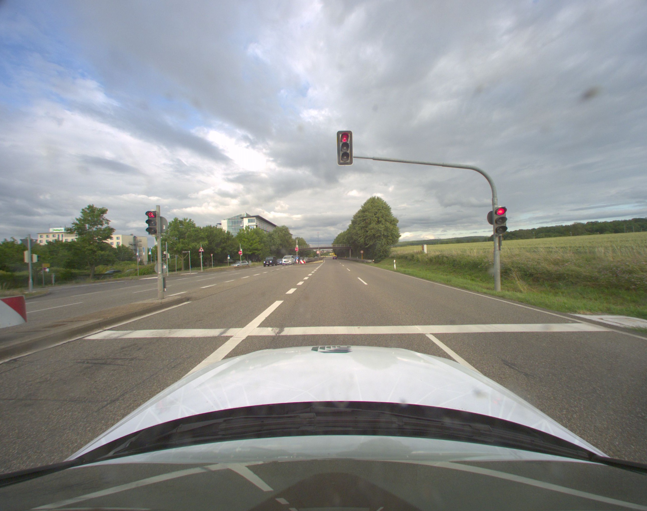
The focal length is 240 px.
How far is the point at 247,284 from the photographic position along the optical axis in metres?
13.5

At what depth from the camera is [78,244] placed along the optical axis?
40.5 meters

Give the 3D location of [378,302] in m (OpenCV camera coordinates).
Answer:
(1.64, 1.54, 7.84)

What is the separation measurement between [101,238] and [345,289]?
52.6 meters

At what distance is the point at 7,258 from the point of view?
40.1 metres

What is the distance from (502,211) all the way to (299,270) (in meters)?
19.4

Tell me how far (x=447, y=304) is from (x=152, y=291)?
14683mm

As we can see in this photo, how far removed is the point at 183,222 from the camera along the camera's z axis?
48.7 m

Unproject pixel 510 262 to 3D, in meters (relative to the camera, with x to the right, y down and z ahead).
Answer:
(10.06, 0.47, 13.33)

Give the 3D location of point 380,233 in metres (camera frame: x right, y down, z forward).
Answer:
(9.83, -3.91, 45.63)

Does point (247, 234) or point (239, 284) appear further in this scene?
point (247, 234)

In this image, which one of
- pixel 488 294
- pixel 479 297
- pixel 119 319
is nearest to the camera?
pixel 119 319

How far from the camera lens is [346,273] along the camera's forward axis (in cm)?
2092

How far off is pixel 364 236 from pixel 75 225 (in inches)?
1968

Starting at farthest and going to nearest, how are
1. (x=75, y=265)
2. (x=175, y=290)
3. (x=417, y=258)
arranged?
(x=75, y=265) → (x=417, y=258) → (x=175, y=290)

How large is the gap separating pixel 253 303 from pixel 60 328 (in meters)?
4.31

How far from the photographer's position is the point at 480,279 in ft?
49.0

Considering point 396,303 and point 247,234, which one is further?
point 247,234

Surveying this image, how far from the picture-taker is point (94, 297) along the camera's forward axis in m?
12.1

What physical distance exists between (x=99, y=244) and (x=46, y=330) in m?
52.5

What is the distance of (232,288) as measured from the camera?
12106 millimetres

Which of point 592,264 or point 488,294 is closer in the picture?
point 488,294

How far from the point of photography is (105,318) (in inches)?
229
